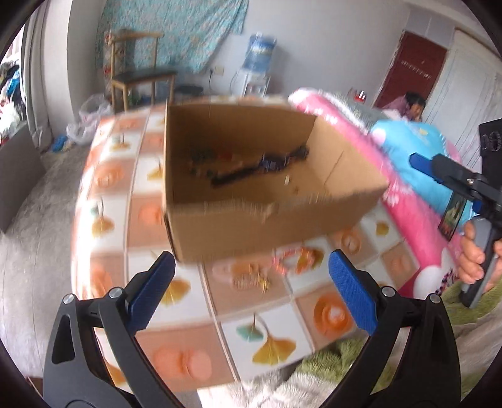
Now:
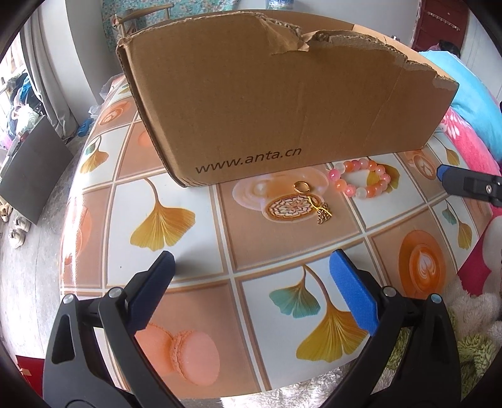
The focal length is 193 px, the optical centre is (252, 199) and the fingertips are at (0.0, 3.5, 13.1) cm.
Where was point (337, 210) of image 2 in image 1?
[275, 282]
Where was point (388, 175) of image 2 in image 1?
[314, 257]
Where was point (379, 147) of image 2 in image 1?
[313, 233]
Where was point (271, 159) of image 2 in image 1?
[237, 251]
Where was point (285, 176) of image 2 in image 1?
[244, 260]
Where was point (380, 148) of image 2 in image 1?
[314, 233]
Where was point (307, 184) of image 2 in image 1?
[258, 266]
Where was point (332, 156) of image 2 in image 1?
[277, 244]
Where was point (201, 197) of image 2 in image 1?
[192, 271]
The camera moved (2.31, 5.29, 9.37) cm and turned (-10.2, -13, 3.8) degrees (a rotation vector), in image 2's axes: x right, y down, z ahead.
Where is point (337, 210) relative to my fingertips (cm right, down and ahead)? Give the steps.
Match in image 1: (275, 282)
Lens distortion: too large to triangulate
Depth ≈ 13.4 cm
Right of the camera ≈ 6.4 cm
Down from the camera ≈ 0.8 cm
From the fingertips = (right, down, depth) - fingertips = (6.4, 0.8, 13.4) - (0.0, 3.5, 13.1) = (6.4, -2.7, 0.3) cm
Between the fingers? no
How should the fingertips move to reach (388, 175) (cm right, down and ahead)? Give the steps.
Match in image 1: (314, 257)
Lens distortion: too large to triangulate
Depth ≈ 14.4 cm
Right of the camera ≈ 12.5 cm
Down from the camera ≈ -2.2 cm
From the fingertips = (right, down, depth) - fingertips = (12.5, -2.2, 14.4) - (0.0, 3.5, 13.1) = (12.5, -5.7, 1.3) cm
Between the fingers? no
